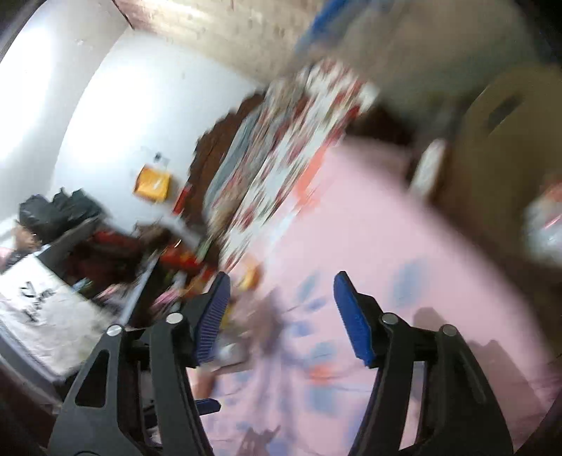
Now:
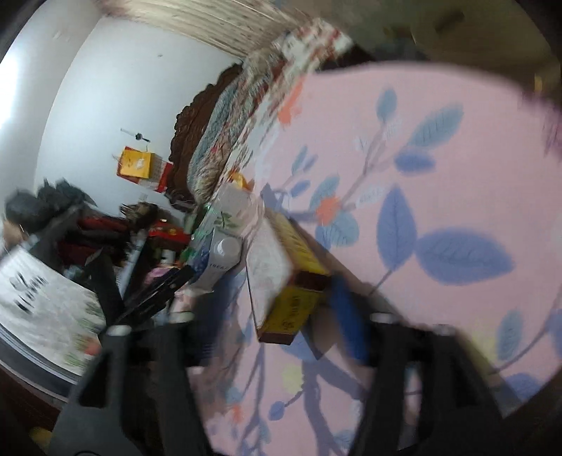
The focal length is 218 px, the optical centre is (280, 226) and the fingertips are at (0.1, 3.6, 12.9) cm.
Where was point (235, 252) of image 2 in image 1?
[241, 357]
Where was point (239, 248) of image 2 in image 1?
[244, 356]
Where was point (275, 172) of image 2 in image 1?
[285, 278]
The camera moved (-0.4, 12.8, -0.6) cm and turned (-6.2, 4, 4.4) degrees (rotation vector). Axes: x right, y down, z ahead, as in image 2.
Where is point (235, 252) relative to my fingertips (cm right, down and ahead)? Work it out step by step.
Same point in image 1: (241, 357)
Lens distortion: too large to triangulate
Depth by eye: about 28.5 cm
Right of the camera: about -6.0 cm
Down from the camera: about 3.6 cm
From the fingertips = (right, down, depth) - fingertips = (-6.0, 3.6, 28.5) - (0.1, 3.6, 12.9) = (-6.1, 0.0, 15.6) cm
If I closed now, would that point be between the fingertips? no
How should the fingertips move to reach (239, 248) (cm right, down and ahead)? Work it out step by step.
Same point in image 1: (244, 356)
Lens distortion: too large to triangulate
Depth by eye: about 29.4 cm
Right of the camera: about -5.7 cm
Down from the camera: about 3.1 cm
From the fingertips = (right, down, depth) - fingertips = (-5.7, 3.1, 29.4) - (0.1, 3.6, 12.9) = (-5.8, -0.5, 16.5) cm
If I closed now, would that point be between the fingertips? no
